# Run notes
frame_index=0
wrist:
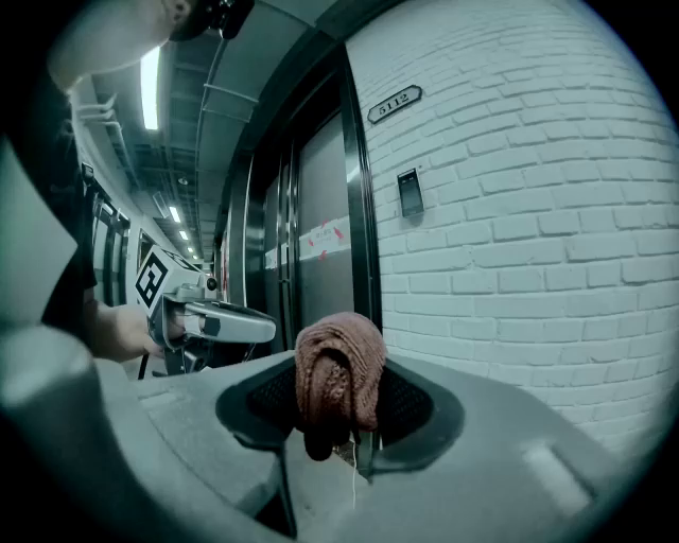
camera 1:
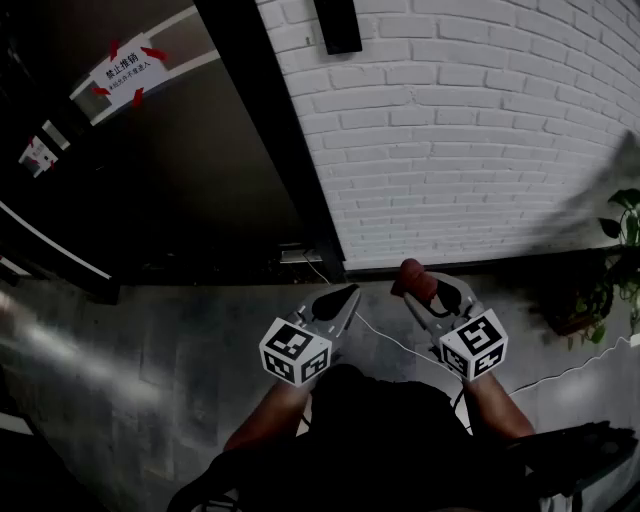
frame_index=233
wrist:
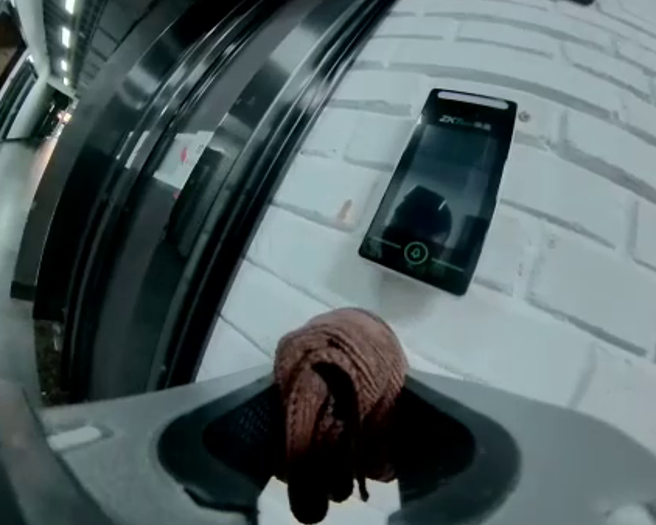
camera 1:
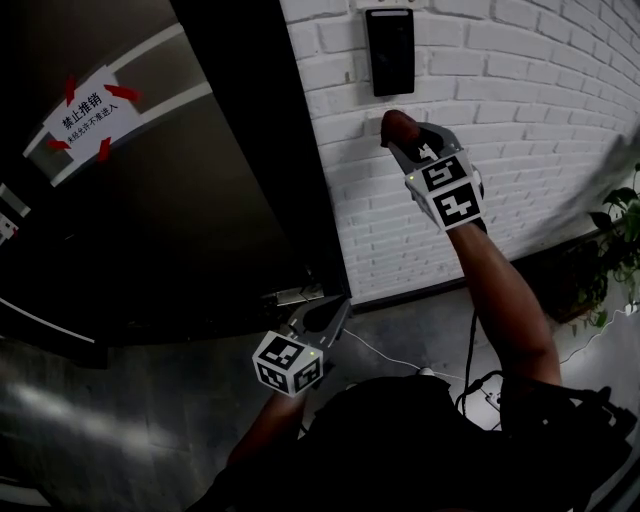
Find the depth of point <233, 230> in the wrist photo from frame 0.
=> 202 cm.
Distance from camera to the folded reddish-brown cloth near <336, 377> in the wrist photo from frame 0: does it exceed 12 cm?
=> No
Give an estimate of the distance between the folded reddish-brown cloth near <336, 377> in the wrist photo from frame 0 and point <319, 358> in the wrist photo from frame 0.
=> 1 cm or so.
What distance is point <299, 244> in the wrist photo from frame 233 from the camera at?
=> About 21 cm.
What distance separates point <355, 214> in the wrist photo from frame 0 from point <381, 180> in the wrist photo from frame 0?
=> Estimated: 17 cm.
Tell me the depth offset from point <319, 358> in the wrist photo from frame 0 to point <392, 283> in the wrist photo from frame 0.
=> About 47 cm.
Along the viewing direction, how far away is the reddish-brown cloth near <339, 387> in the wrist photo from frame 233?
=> Around 8 cm.
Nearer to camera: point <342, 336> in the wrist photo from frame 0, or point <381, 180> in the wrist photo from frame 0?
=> Point <342, 336> in the wrist photo from frame 0 is closest.
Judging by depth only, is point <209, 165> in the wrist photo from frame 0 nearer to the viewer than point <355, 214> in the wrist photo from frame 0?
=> No
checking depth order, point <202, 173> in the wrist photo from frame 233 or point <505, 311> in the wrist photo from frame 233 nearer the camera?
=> Point <505, 311> in the wrist photo from frame 233 is nearer the lens.
